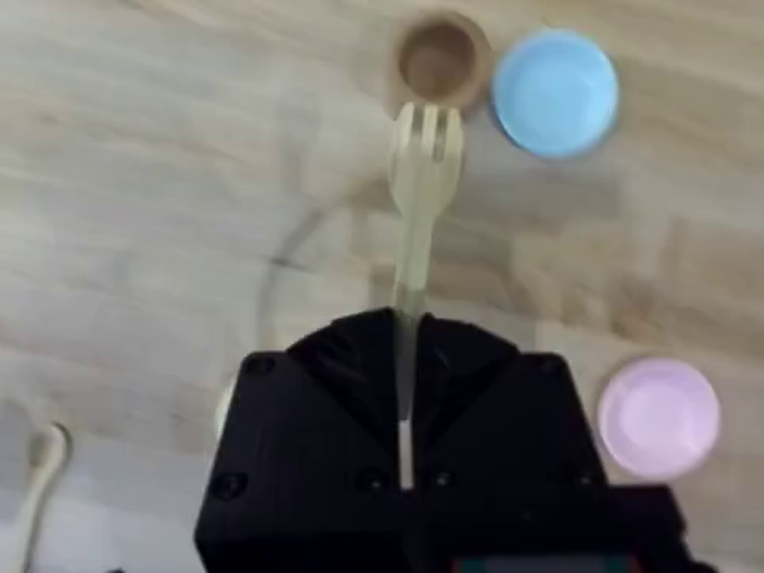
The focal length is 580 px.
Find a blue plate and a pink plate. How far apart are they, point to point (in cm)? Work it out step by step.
Blue plate: pixel (554, 85), depth ≈ 37.4 cm
Pink plate: pixel (659, 414), depth ≈ 38.6 cm
Offset in the image plane ≈ 22.7 cm
Depth offset = 38.6 - 37.4 = 1.2 cm
Distance = √(offset in the image plane² + depth offset²) = √(22.7² + 1.2²) = 22.7 cm
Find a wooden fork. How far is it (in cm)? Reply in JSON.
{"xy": [427, 128], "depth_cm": 19.4}
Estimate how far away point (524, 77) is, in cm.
37.1
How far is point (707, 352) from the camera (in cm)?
39.1
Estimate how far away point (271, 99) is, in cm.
36.8
